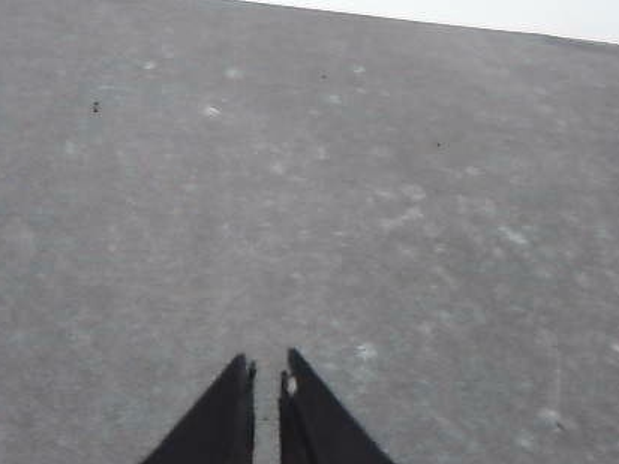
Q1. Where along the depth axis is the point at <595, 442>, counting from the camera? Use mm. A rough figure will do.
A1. approximately 284 mm

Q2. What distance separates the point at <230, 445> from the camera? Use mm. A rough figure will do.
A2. approximately 92 mm

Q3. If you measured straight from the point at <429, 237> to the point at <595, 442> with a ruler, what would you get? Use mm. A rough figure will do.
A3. approximately 140 mm

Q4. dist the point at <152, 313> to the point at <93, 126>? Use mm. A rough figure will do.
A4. approximately 178 mm

